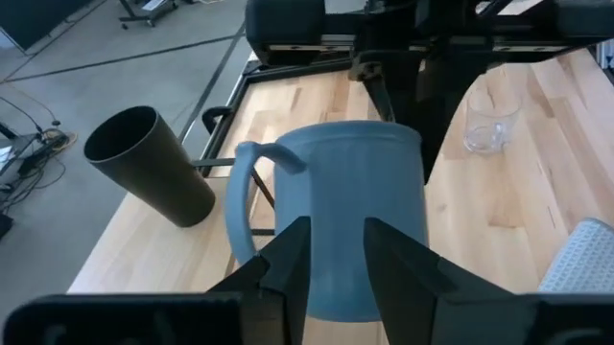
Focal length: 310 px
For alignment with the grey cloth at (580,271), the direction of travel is right.
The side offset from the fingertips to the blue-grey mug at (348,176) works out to 0.7 cm to the right.
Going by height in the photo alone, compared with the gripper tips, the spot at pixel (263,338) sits lower.
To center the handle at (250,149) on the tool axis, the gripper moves 3.4 cm to the left and 2.2 cm up.
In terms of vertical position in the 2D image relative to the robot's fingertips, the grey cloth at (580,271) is further down.
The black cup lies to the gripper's left.
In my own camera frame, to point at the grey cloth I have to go down.
